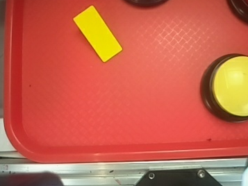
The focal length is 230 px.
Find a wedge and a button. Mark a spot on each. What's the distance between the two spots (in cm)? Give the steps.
Wedge: pixel (97, 33), depth ≈ 28.4 cm
Button: pixel (240, 86), depth ≈ 26.1 cm
Gap across the image ≈ 18.2 cm
Depth gap = 28.4 - 26.1 = 2.3 cm
Distance = sqrt(gap across the image^2 + depth gap^2) = sqrt(18.2^2 + 2.3^2) = 18.3 cm
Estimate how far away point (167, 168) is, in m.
0.284
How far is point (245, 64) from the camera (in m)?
0.262
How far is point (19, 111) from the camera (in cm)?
28.8
